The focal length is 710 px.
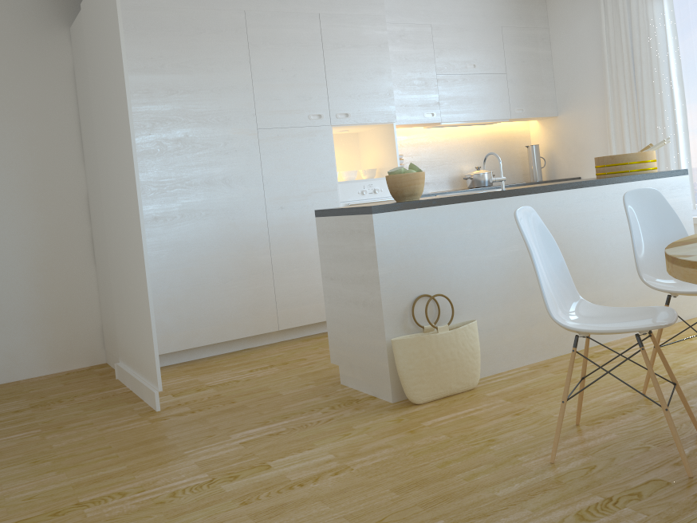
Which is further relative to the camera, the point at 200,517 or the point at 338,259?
the point at 338,259

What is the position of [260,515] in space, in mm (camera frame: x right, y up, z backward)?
(-289, -828, -2387)

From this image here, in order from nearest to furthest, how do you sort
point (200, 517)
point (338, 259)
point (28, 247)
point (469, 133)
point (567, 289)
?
1. point (200, 517)
2. point (567, 289)
3. point (338, 259)
4. point (28, 247)
5. point (469, 133)

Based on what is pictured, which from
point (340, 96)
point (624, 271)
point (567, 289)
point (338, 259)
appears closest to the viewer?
point (567, 289)

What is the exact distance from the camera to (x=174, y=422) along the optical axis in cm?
350

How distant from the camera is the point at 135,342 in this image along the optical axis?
13.4 ft

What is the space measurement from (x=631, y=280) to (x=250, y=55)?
2.94 m

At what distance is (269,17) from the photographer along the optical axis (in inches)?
197

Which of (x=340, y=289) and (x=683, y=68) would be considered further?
(x=683, y=68)

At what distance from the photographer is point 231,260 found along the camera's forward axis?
491 centimetres

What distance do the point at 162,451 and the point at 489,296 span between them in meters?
1.78

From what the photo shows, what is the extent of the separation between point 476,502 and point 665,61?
4580mm

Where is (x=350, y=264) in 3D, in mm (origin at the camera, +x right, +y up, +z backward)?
(10, -12, -3613)

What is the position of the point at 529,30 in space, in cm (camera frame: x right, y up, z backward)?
(171, 217, -651)

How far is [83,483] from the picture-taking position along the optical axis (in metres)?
2.83

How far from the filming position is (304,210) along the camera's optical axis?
5179 mm

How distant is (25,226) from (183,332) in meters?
1.32

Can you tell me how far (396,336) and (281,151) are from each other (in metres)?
2.12

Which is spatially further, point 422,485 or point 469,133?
point 469,133

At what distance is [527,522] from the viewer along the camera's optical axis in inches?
84.8

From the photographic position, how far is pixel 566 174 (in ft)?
22.1

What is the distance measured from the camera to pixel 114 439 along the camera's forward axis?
334 centimetres

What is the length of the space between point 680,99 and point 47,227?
4.89 metres
